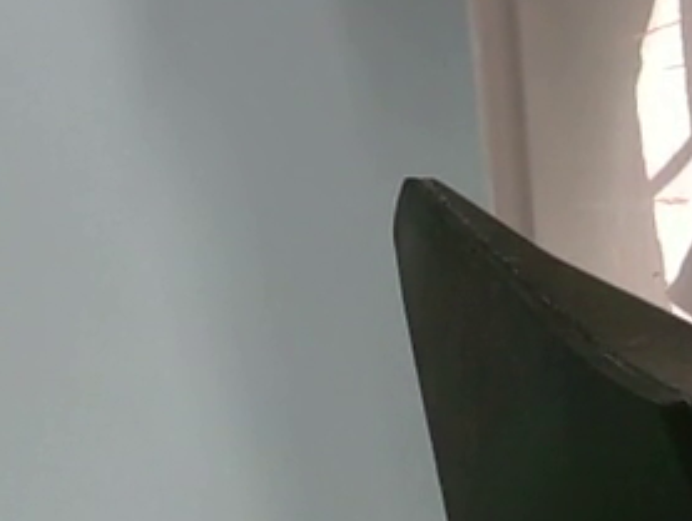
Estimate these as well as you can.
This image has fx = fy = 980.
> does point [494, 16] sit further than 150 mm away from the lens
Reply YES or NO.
YES.
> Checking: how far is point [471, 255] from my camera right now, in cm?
11.5 cm from the camera.
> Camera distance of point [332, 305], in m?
Depth: 0.291 m.
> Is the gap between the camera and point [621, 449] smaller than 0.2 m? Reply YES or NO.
YES.
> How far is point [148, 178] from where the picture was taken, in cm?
Estimated at 29.2 cm.
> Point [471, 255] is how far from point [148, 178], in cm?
I'd say 19.4 cm.
